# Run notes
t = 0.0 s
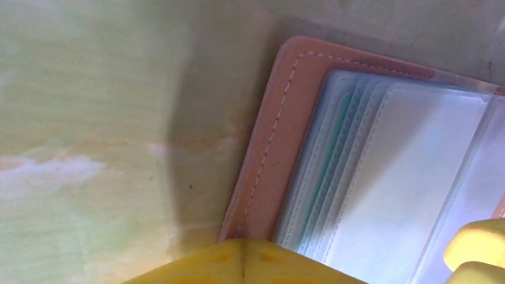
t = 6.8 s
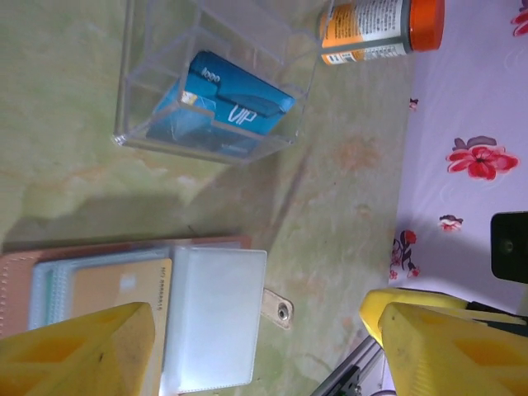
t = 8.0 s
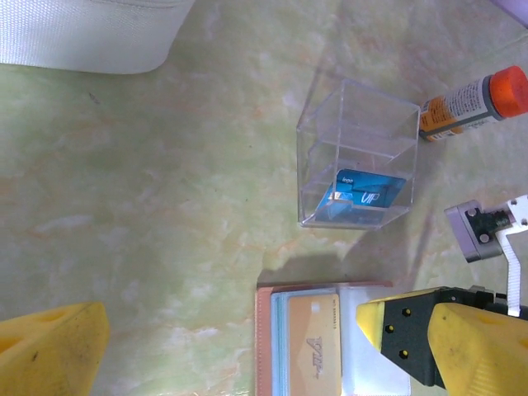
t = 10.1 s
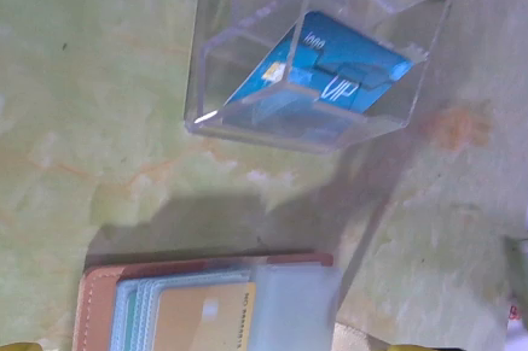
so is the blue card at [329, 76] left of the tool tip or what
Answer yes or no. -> No
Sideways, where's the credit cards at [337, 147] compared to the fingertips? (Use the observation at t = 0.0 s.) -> 2.3 centimeters to the right
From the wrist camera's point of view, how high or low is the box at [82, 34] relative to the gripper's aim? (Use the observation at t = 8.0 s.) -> 6.5 centimeters up
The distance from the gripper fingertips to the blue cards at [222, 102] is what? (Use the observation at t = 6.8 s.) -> Approximately 12.3 centimeters
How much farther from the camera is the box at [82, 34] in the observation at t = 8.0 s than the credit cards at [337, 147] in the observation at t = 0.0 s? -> 9.6 centimeters
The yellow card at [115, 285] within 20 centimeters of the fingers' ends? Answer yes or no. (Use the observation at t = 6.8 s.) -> Yes
